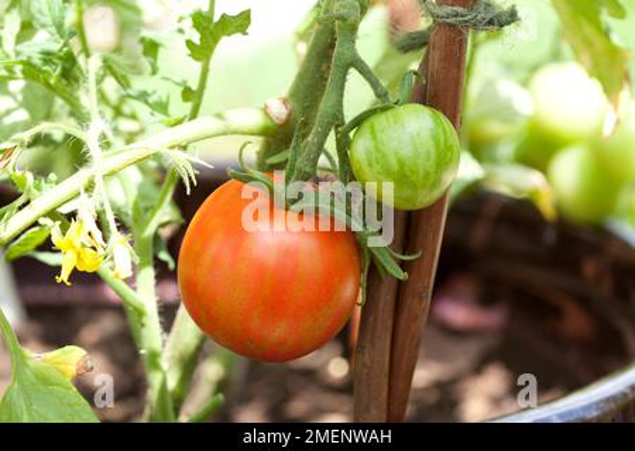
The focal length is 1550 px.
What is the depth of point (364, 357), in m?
0.624
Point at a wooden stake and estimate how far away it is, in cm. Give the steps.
Position in the image: (376, 341)
Edges: (364, 420), (395, 212)
Apparent size = √((395 - 364)² + (420 - 212)²) = 210 px
Physical size ≈ 8.5 cm
Distance = focal length · physical size / apparent size = 1550 · 8.5 / 210 = 62.7 cm
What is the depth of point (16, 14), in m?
0.636
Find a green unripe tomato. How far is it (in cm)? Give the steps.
Position in the image: (407, 154)
Edges: (353, 141), (457, 168)
Apparent size = √((457 - 353)² + (168 - 141)²) = 107 px
Physical size ≈ 3.7 cm
Distance = focal length · physical size / apparent size = 1550 · 3.7 / 107 = 53.6 cm
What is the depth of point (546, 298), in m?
0.920
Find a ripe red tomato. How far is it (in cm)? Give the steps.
Position in the image: (265, 278)
Edges: (184, 240), (347, 317)
Apparent size = √((347 - 184)² + (317 - 240)²) = 180 px
Physical size ≈ 6.5 cm
Distance = focal length · physical size / apparent size = 1550 · 6.5 / 180 = 56.0 cm
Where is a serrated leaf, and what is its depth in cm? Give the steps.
Position in the image: (215, 31)
Edges: (188, 48), (250, 11)
Apparent size = √((250 - 188)² + (48 - 11)²) = 72 px
Physical size ≈ 2.7 cm
Distance = focal length · physical size / apparent size = 1550 · 2.7 / 72 = 58.1 cm
